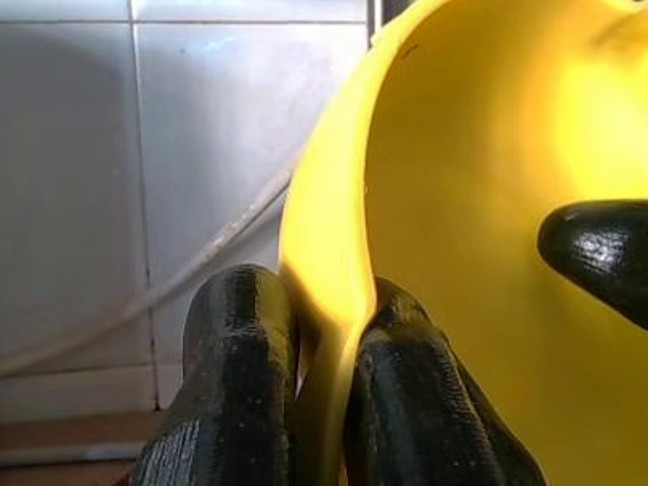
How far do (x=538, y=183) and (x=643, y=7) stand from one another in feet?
0.152

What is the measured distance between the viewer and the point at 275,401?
0.066 m

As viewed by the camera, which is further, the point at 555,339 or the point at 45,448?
the point at 45,448

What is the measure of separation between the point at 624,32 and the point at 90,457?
1.193 ft

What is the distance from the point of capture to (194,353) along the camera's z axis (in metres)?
0.076

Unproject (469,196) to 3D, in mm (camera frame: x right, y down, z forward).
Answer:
(36, -11, 167)

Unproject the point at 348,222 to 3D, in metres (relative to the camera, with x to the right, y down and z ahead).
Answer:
(0.003, -0.003, 0.086)

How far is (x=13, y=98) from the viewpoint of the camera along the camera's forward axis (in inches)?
16.11

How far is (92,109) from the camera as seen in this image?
0.425 meters

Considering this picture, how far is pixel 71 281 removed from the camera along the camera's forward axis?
0.430m

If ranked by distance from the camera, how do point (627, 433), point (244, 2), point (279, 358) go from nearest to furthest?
point (279, 358) → point (627, 433) → point (244, 2)

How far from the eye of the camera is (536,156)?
0.573 feet

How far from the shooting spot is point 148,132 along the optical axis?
43.6 cm

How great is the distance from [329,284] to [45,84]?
1.282ft

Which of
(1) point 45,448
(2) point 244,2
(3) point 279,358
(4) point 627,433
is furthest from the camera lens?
(2) point 244,2

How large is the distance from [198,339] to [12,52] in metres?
0.401

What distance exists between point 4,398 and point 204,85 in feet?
0.842

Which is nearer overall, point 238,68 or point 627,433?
point 627,433

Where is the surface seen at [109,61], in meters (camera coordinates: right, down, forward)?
(-0.144, -0.121, 0.426)

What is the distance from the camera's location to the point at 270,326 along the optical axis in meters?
0.078

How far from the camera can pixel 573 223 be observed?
16.3 centimetres

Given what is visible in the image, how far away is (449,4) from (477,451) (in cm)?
8.7

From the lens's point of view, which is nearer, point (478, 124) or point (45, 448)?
point (478, 124)
